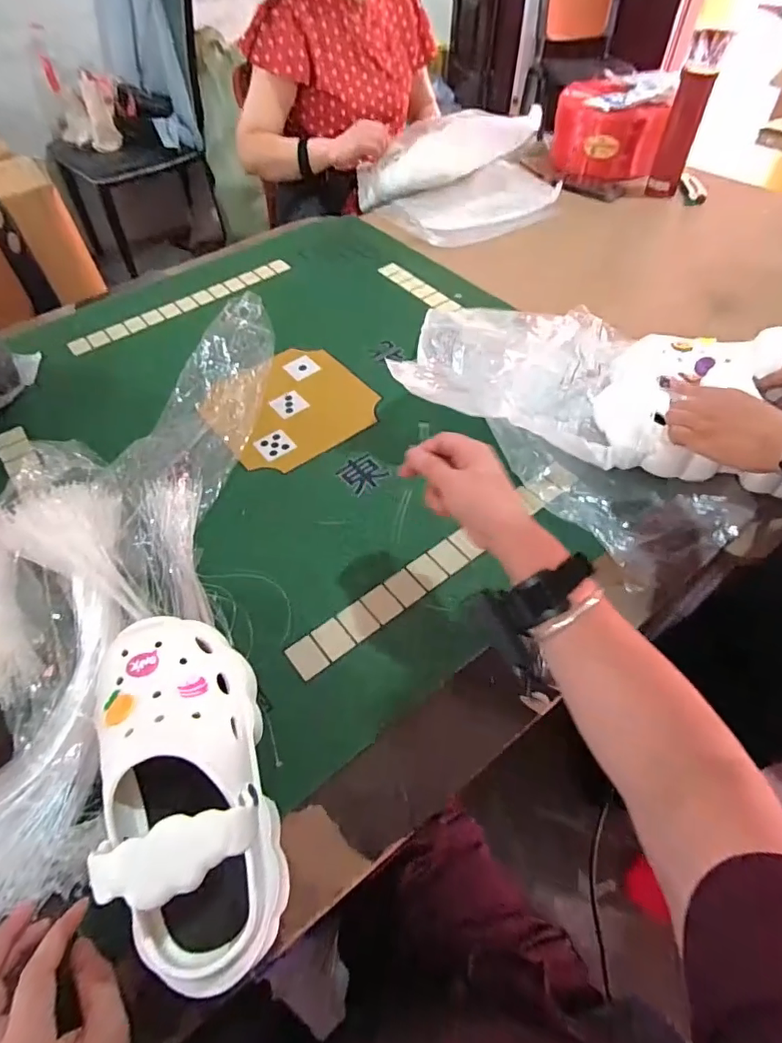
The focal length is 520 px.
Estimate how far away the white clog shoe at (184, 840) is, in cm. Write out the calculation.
Edges: (146, 617), (209, 998)
Actual span across the view ≈ 28.7 cm
Apparent span = √((209 - 146)² + (998 - 617)²) = 386 px
Distance from the camera = focal length × actual span / apparent span = 520 × 28.7 / 386 = 38.7 cm
